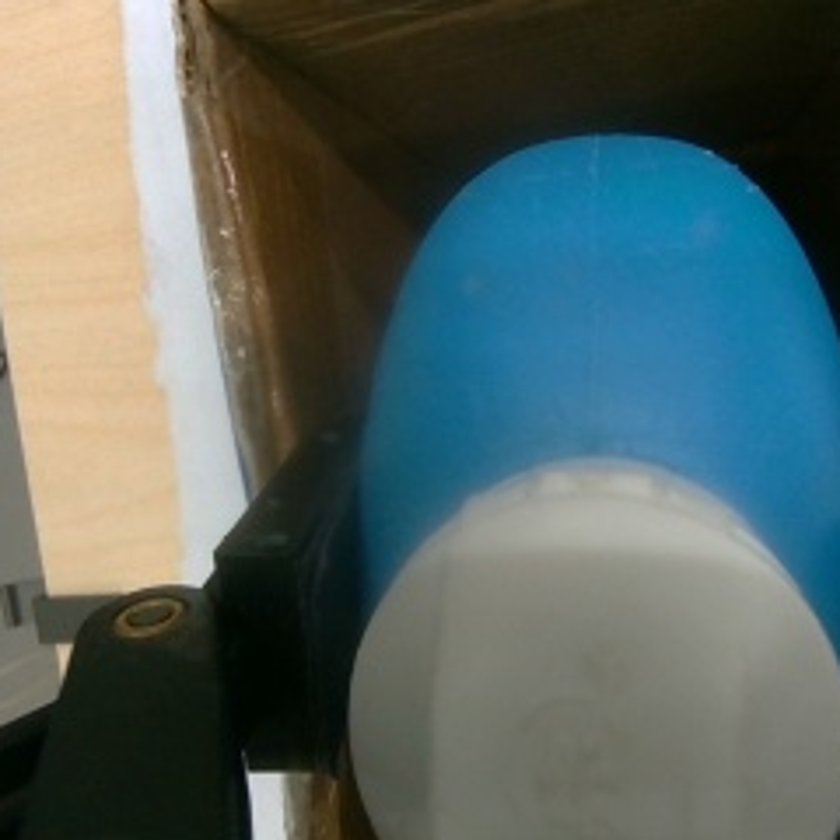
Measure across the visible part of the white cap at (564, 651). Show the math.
Real size ≈ 3.7 cm
Edge pixels: (358, 651), (831, 651)
Size in the image = 831 − 358 = 473 px
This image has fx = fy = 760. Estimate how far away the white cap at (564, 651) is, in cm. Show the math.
Depth = focal length × real size ÷ size in the image = 760 × 3.7 ÷ 473 = 5.9 cm
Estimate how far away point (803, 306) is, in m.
0.080
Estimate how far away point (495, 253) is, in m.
0.079
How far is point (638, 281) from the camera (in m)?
0.075
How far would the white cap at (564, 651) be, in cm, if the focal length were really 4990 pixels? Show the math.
Depth = focal length × real size ÷ size in the image = 4990 × 3.7 ÷ 473 = 39.0 cm
